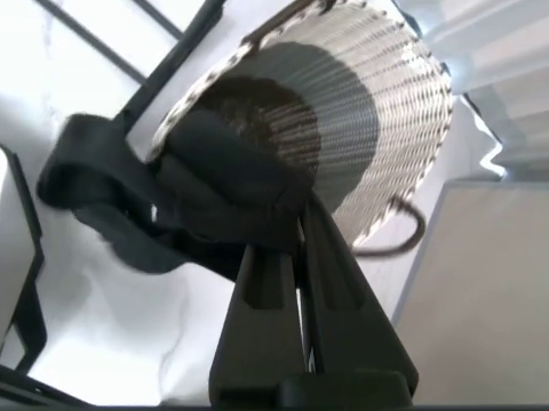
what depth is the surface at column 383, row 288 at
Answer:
That's 1.172 m.
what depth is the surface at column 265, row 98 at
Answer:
That's 0.846 m.
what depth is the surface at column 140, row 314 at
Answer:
That's 0.806 m.
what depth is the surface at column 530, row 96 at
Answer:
That's 1.208 m.
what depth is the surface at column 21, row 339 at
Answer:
That's 0.683 m.
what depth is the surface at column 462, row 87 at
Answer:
That's 1.236 m.
